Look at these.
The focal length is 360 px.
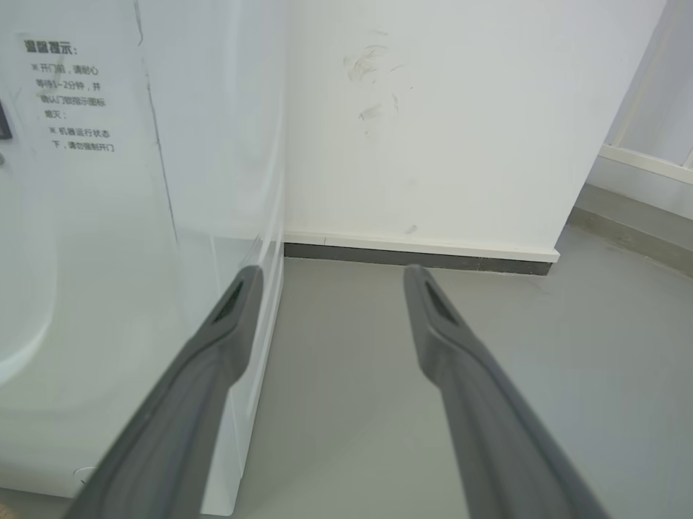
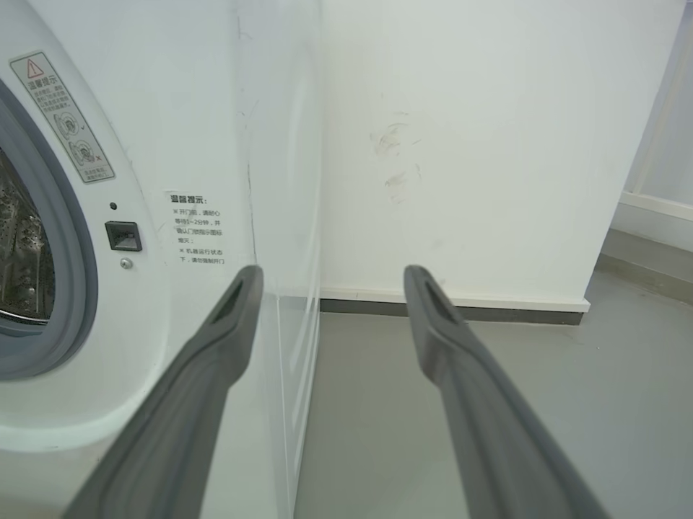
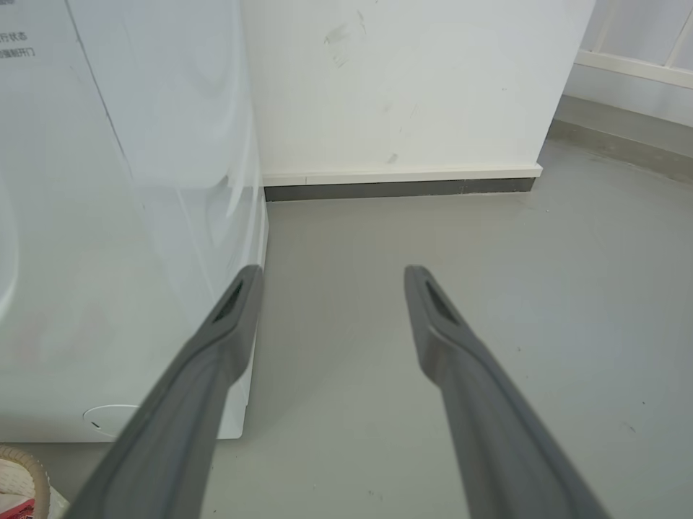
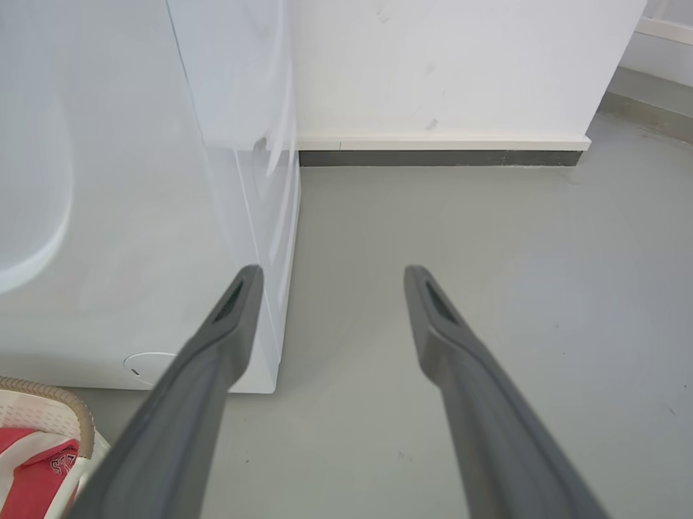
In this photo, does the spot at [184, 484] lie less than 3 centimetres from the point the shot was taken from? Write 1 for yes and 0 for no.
0
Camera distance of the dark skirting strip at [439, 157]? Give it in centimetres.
about 88.1 centimetres
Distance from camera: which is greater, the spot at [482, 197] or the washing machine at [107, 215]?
the spot at [482, 197]
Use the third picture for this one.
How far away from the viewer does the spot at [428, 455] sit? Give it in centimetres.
about 47.6 centimetres
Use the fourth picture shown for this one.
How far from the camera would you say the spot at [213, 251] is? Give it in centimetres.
about 27.3 centimetres
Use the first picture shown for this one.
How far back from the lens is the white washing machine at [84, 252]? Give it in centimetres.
about 19.7 centimetres
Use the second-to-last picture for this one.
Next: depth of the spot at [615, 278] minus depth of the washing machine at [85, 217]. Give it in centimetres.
about 53.0 centimetres
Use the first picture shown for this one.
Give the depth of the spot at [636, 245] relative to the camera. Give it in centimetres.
about 113.0 centimetres
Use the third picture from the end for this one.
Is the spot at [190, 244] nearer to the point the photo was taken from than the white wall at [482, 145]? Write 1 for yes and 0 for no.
1
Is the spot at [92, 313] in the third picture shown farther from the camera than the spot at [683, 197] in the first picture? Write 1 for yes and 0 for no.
0
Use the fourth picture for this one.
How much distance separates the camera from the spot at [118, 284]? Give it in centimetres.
about 29.8 centimetres
